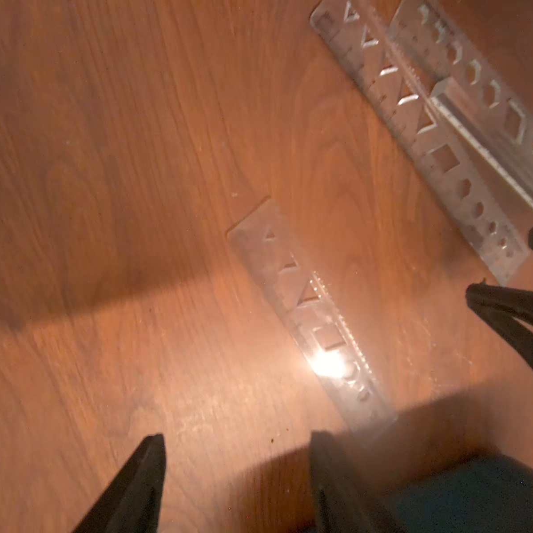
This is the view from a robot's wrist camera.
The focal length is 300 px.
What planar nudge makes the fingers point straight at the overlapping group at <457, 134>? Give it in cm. 13.4 cm right and 7.5 cm up
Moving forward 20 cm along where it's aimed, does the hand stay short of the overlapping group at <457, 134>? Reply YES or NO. NO
